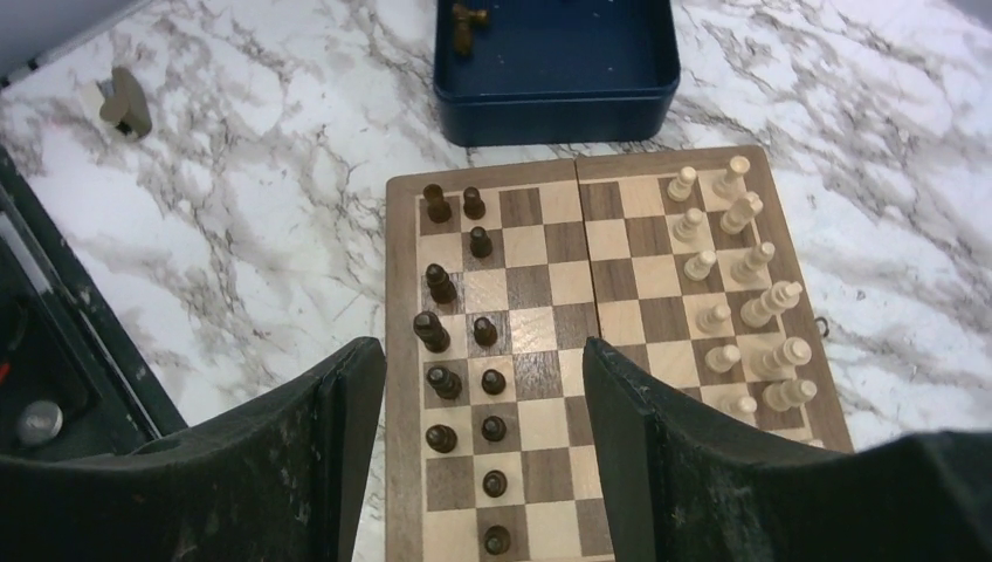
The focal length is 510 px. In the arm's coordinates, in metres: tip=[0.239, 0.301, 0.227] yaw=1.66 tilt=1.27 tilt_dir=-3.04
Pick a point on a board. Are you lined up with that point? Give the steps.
Board: at (580, 275)
Going straight down, the gripper lands at: (501, 425)
Offset right in the image ≈ 0.055 m
Offset up in the image ≈ 0.100 m
Image right, in the arm's axes = (cos(yaw), sin(yaw)) = (cos(1.66), sin(1.66)) = (-0.089, 0.996)
Image up, in the arm's axes = (-sin(yaw), cos(yaw)) = (-0.996, -0.089)
Move = offset right × image right + offset up × image up = 0.055 × (-0.089, 0.996) + 0.100 × (-0.996, -0.089) = (-0.104, 0.046) m
Target = tip + move = (0.239, 0.301) + (-0.104, 0.046) = (0.135, 0.347) m
Length of the move = √((-0.104)² + 0.046²) = 0.114 m
Lined up (within 0.02 m)? 0.114 ≥ 0.02, so no
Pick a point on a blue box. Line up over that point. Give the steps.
Blue box: at (566, 76)
Going straight down, the gripper lands at: (501, 425)
Offset right in the image ≈ 0.058 m
Offset up in the image ≈ 0.295 m
Image right, in the arm's axes = (cos(yaw), sin(yaw)) = (cos(1.66), sin(1.66)) = (-0.089, 0.996)
Image up, in the arm's axes = (-sin(yaw), cos(yaw)) = (-0.996, -0.089)
Move = offset right × image right + offset up × image up = 0.058 × (-0.089, 0.996) + 0.295 × (-0.996, -0.089) = (-0.299, 0.032) m
Target = tip + move = (0.239, 0.301) + (-0.299, 0.032) = (-0.060, 0.333) m
Length of the move = √((-0.299)² + 0.032²) = 0.301 m
Lined up before moving (within 0.02 m)? 0.301 ≥ 0.02, so no
